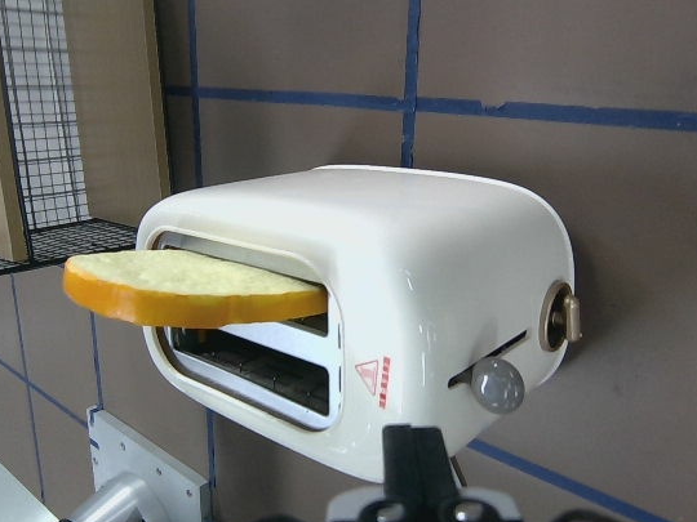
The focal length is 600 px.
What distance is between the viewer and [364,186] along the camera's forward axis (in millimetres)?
353

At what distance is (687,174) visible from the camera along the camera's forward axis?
0.305m

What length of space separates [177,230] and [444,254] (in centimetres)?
15.3

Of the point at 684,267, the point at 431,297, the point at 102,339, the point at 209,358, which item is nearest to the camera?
the point at 431,297

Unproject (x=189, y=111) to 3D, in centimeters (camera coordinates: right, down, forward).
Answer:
(-15.1, -14.2, 56.9)

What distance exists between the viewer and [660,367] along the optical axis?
0.337m

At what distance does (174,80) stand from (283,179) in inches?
10.16

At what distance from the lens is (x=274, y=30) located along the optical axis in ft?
1.560

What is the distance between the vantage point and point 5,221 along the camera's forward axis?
497mm

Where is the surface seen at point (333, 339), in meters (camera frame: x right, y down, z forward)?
(-0.007, 0.036, 0.278)

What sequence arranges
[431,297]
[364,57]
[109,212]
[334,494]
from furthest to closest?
[109,212] → [334,494] → [364,57] → [431,297]

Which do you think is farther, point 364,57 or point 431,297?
point 364,57

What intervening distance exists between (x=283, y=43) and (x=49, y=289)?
588mm

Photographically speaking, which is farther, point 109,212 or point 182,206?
point 109,212

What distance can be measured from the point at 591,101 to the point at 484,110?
0.067 meters

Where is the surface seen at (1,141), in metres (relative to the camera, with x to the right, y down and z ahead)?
(-0.275, -0.096, 0.482)

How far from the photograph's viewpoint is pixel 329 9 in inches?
17.09

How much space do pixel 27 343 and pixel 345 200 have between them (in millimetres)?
856

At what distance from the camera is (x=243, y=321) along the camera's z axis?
0.843ft

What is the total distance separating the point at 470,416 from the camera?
0.890ft

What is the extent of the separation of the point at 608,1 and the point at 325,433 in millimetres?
269

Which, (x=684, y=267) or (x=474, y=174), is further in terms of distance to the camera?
(x=474, y=174)

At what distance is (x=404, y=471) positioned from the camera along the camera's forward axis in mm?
132
